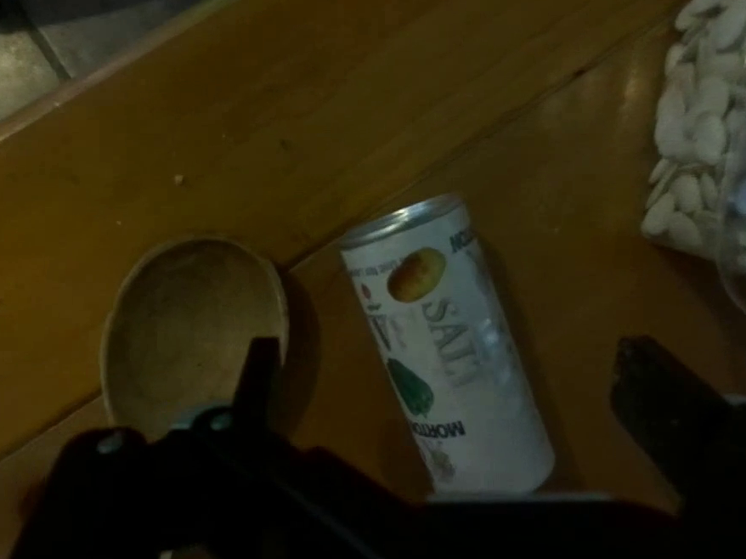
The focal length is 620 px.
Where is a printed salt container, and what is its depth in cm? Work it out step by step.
Location: (458, 345)
Edges: (389, 380), (511, 333)
Size in the image = sqrt((511 - 389)**2 + (380 - 333)**2) = 131 px
Actual size ~ 3.8 cm
Distance = focal length * actual size / size in the image = 620 * 3.8 / 131 = 18.0 cm
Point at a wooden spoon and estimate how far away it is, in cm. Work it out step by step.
Location: (185, 326)
Edges: (100, 374), (281, 280)
Size in the image = sqrt((281 - 100)**2 + (374 - 280)**2) = 204 px
Actual size ~ 6.0 cm
Distance = focal length * actual size / size in the image = 620 * 6.0 / 204 = 18.2 cm
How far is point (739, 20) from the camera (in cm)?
19.1
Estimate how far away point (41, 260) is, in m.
0.19
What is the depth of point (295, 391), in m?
0.21
